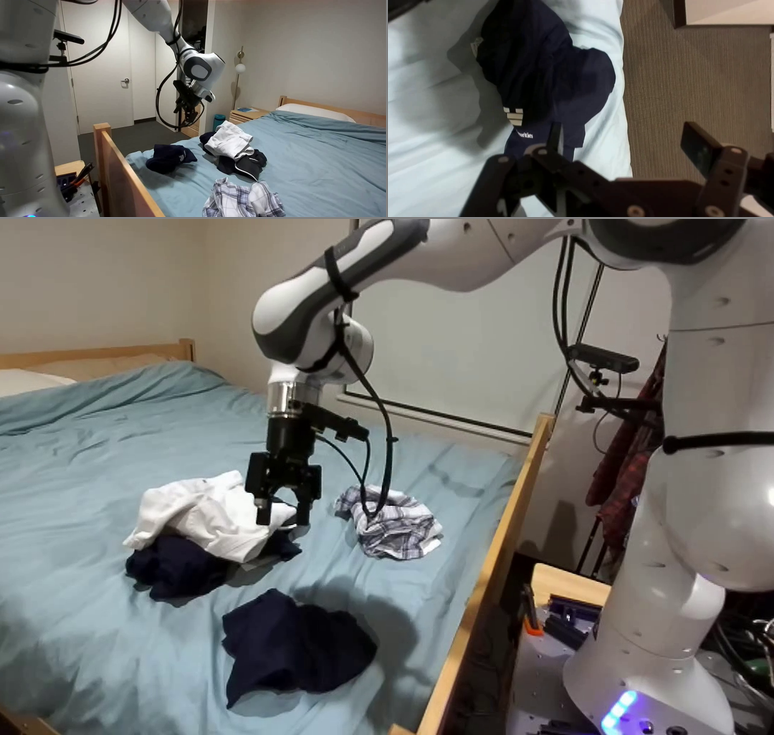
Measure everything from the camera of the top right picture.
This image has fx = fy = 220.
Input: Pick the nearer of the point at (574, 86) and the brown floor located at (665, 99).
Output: The point at (574, 86)
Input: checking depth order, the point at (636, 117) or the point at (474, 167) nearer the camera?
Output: The point at (474, 167)
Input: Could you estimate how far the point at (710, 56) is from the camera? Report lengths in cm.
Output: About 165.6 centimetres
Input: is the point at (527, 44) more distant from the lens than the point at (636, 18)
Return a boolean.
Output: False
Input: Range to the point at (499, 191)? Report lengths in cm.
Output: About 8.7 centimetres
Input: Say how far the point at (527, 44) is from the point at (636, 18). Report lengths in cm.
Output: About 123.6 centimetres
